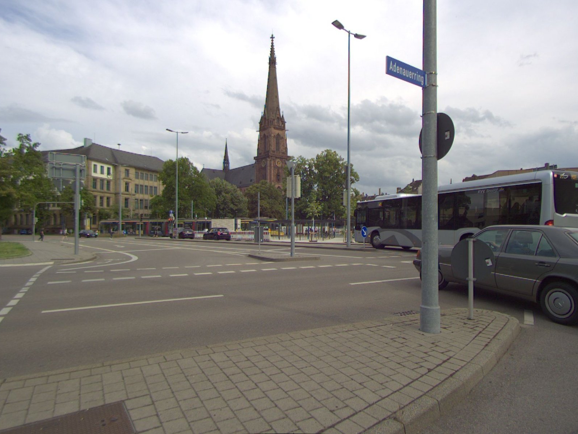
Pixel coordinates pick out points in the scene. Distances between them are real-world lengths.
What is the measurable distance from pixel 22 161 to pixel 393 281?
64696mm

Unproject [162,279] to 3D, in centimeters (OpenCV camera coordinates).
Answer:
(-311, 147, 868)

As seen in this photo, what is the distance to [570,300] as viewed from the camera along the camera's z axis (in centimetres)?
523

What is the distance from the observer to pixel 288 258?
13.2 meters

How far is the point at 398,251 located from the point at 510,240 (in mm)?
10480

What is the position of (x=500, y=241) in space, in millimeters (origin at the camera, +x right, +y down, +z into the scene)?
(4195, 459, 7079)

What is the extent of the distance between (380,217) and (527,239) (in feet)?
49.3

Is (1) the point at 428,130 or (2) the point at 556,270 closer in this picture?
(1) the point at 428,130

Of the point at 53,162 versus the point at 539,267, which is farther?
the point at 53,162

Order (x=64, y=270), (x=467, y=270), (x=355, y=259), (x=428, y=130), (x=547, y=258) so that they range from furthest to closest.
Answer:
1. (x=355, y=259)
2. (x=64, y=270)
3. (x=547, y=258)
4. (x=467, y=270)
5. (x=428, y=130)

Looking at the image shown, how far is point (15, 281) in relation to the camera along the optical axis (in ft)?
26.5

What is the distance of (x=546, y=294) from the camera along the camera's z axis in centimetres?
556

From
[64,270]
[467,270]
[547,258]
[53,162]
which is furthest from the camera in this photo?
[53,162]

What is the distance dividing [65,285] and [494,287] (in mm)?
8680

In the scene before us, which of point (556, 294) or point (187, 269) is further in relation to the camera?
point (187, 269)

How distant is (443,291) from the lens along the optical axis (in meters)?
7.63

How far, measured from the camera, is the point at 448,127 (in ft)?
14.6

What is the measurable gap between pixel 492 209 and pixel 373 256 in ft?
16.6

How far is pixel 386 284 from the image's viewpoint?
8253 millimetres

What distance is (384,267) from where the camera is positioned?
10.8 meters

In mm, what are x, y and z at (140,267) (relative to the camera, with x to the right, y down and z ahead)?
(-4522, 1471, 10786)

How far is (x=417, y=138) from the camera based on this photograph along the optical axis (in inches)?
185

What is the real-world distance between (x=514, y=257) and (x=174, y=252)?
15.8 meters
